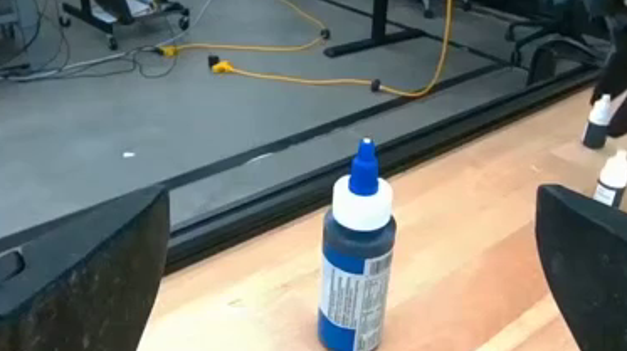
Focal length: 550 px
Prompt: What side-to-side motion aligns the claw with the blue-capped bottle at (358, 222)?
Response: right 1.3 centimeters

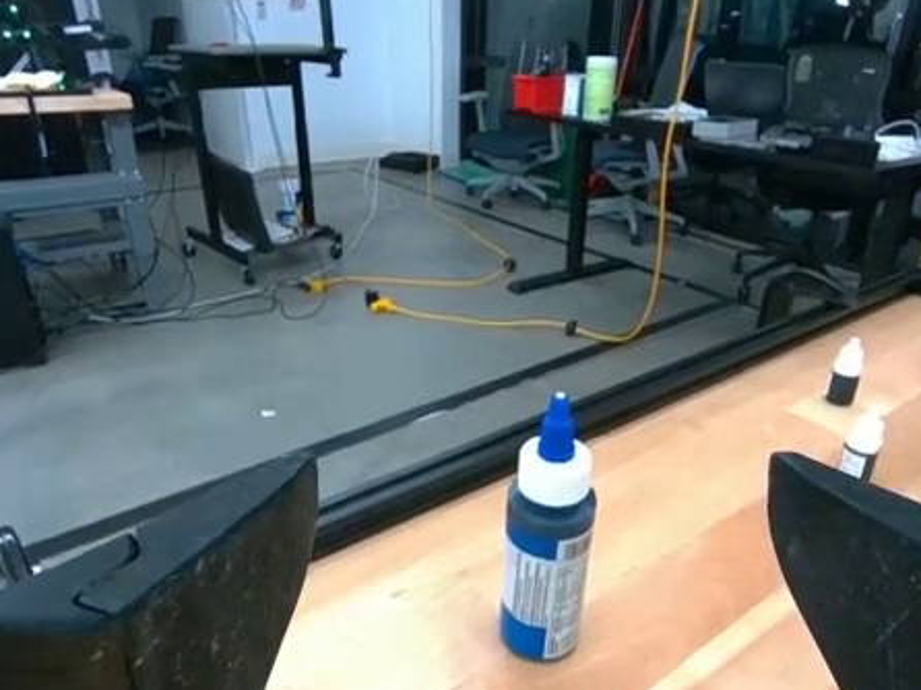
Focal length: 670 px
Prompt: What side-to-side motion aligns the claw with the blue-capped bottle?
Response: right 1.3 centimeters

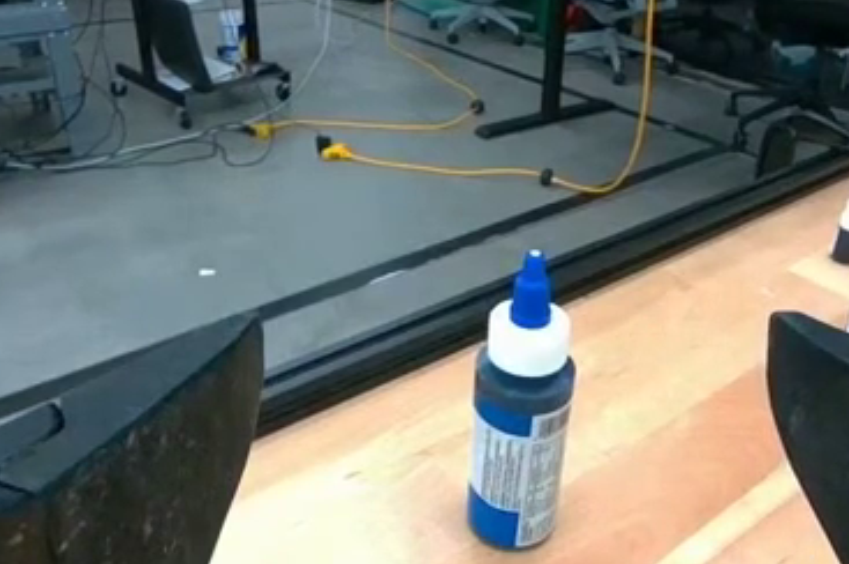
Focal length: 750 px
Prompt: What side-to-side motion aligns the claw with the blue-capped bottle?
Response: right 1.3 centimeters

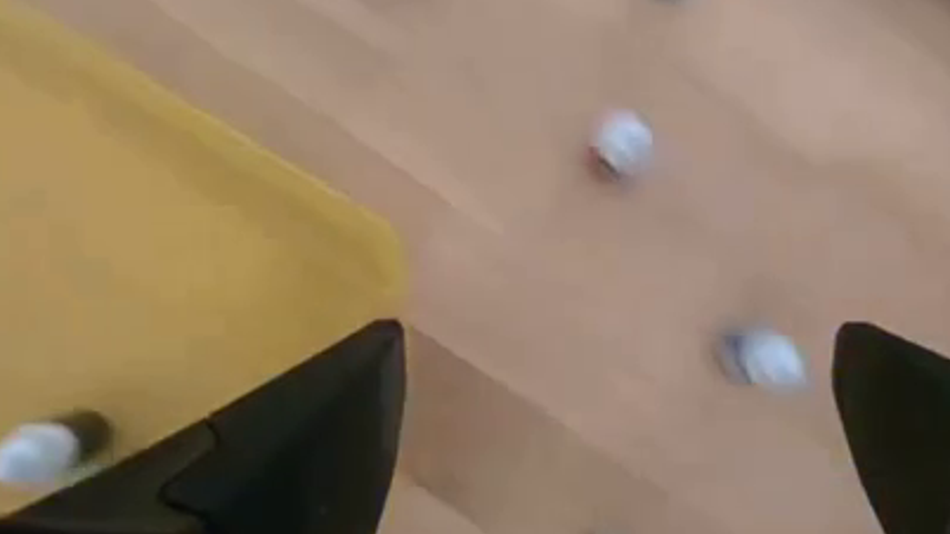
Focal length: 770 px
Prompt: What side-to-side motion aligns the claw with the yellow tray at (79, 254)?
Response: left 18.6 centimeters

